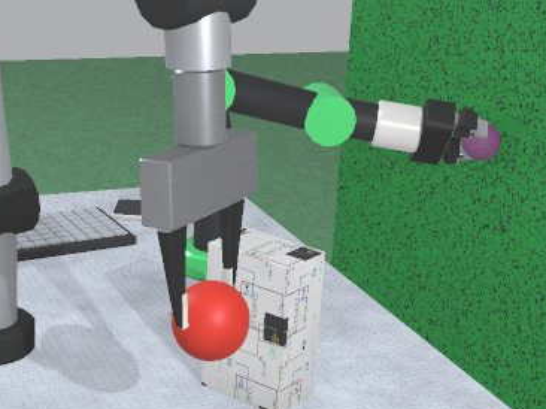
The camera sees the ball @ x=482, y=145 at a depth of 5.2 ft.
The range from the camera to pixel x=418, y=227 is 6.1 ft.
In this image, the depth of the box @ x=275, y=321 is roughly 4.0 ft.
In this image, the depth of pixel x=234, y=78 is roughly 5.0 ft.
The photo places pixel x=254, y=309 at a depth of 4.0 ft.
